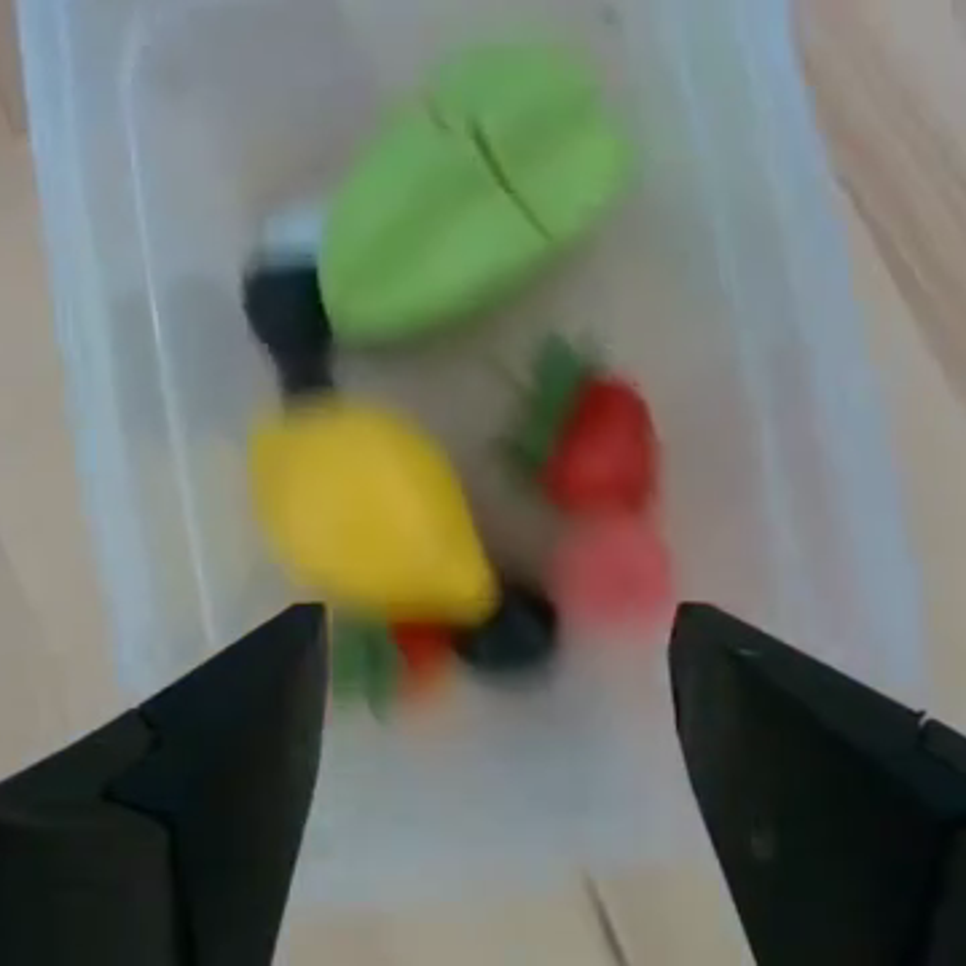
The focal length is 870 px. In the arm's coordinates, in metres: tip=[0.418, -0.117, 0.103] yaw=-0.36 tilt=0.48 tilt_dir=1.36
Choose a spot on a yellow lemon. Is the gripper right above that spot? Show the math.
Yellow lemon: pixel (355, 487)
Where the gripper would land: (504, 627)
Error right in the picture ≈ -0.030 m
Error up in the picture ≈ 0.028 m
Picture right, in the arm's axes = (cos(yaw), sin(yaw)) = (cos(-0.36), sin(-0.36)) = (0.936, -0.352)
Picture up, in the arm's axes = (-sin(yaw), cos(yaw)) = (0.352, 0.936)
Move = error right * picture right + error up * picture up = -0.030 * (0.936, -0.352) + 0.028 * (0.352, 0.936) = (-0.018, 0.037) m
New position = tip + move = (0.418, -0.117) + (-0.018, 0.037) = (0.400, -0.080) m
Length of the move = sqrt((-0.018)^2 + 0.037^2) = 0.041 m
Lined up (within 0.02 m)? 0.041 >= 0.02, so no
